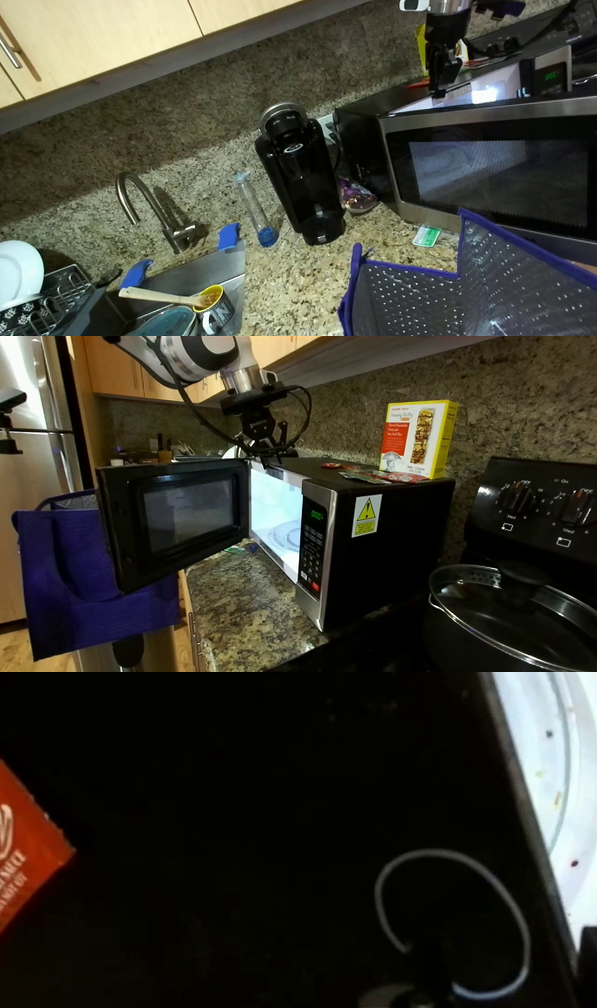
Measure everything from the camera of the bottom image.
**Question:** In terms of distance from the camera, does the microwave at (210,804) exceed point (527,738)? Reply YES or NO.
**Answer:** NO.

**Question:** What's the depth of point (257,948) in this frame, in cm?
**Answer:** 19.1 centimeters.

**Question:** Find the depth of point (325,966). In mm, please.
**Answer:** 183 millimeters.

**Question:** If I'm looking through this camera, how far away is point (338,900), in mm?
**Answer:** 172 millimeters.

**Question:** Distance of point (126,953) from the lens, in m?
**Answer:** 0.216 meters.

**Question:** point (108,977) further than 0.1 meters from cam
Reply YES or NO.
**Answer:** YES.

